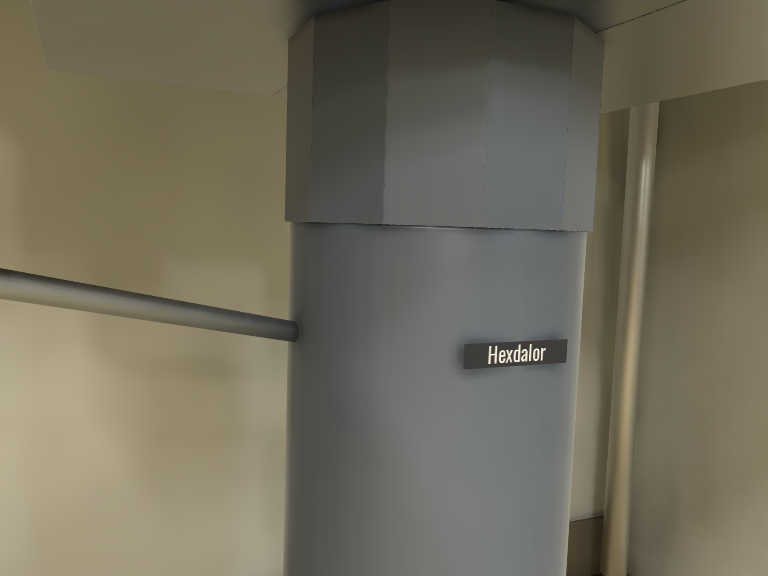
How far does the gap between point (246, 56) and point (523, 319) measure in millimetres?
280

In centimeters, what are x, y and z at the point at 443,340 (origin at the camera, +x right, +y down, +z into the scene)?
(3.3, 2.9, 36.1)

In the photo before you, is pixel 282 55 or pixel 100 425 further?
pixel 100 425

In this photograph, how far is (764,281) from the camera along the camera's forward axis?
0.88 m

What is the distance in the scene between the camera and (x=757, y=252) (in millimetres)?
893

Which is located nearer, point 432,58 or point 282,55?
point 432,58

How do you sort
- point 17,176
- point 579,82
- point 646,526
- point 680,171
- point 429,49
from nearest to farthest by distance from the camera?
point 429,49 < point 579,82 < point 17,176 < point 680,171 < point 646,526

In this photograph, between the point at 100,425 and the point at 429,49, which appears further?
the point at 100,425

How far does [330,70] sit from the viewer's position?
373 millimetres

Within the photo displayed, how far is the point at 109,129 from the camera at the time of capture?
29.18 inches

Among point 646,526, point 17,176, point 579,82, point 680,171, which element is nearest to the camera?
point 579,82

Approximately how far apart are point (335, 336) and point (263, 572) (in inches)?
24.06

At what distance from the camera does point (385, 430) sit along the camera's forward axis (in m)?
0.37

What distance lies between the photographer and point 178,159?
77.5 cm

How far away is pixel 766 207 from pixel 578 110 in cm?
64.0

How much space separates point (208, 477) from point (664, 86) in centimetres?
66.9

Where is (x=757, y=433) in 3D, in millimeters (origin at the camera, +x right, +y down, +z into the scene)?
(509, 198, 895)

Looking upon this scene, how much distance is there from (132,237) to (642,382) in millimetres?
813

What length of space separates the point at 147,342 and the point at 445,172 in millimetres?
546

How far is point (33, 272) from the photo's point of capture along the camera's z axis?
28.50 inches

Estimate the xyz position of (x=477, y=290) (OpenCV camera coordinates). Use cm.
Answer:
(5.1, 0.1, 35.9)

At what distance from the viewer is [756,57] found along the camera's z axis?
437 millimetres

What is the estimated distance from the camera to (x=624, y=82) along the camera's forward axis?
1.707 feet
